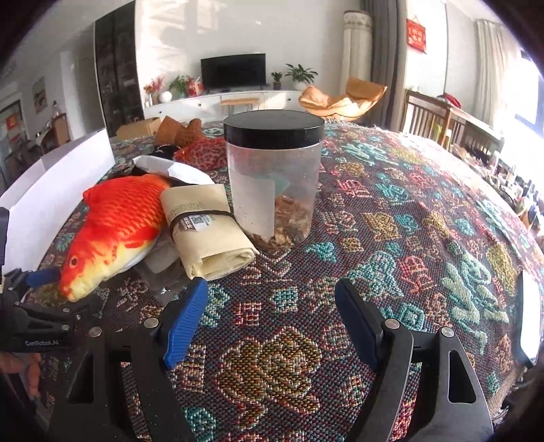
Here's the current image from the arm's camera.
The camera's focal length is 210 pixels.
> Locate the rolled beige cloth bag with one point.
<207, 231>
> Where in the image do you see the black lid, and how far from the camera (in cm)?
<274, 130>, 13.0 cm
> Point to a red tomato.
I can't tell, because I don't see any red tomato.
